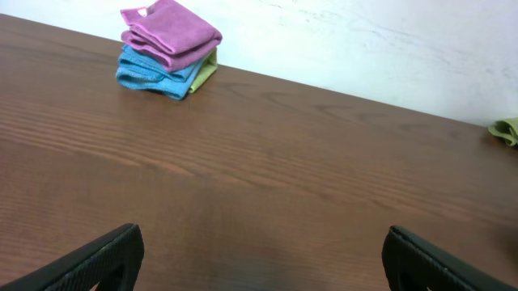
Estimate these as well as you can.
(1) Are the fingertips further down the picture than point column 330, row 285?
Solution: No
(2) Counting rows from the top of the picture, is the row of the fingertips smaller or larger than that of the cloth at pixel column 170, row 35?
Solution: Larger
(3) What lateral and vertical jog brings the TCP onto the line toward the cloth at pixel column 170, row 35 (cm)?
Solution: Left: 14 cm, up: 5 cm
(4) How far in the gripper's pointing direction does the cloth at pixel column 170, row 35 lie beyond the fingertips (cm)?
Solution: 38 cm
